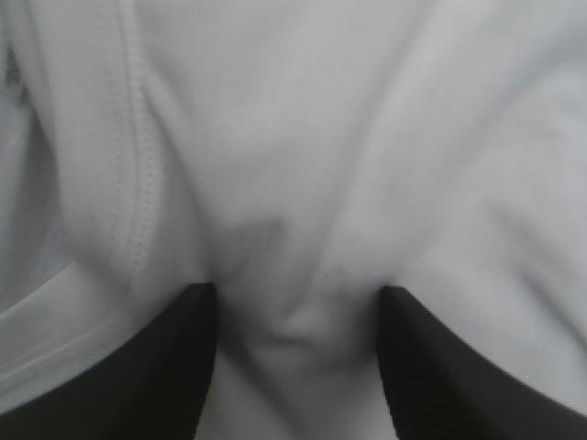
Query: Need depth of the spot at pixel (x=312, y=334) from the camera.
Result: Approx. 12.6 centimeters
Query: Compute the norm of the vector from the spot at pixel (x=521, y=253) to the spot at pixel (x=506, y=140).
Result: Approx. 3.2 centimeters
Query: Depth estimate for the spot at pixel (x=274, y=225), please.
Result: Approx. 11.9 centimeters
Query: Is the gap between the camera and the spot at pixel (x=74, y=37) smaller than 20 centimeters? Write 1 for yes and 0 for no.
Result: 1
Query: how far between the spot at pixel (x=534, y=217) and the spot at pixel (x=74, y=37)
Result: Approx. 13.0 centimeters
